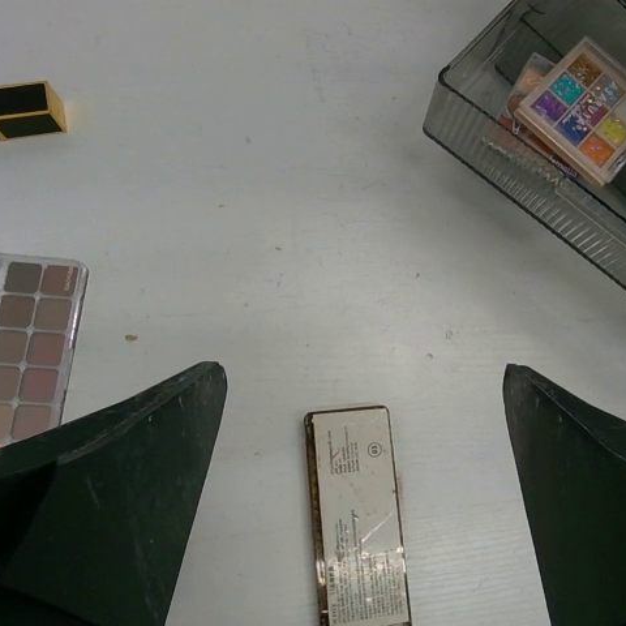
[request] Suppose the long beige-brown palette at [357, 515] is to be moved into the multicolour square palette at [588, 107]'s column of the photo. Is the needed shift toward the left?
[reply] no
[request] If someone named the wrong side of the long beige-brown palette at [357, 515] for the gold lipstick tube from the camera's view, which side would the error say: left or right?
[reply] right
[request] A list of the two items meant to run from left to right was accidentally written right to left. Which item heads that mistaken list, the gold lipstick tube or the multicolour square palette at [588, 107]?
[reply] the multicolour square palette
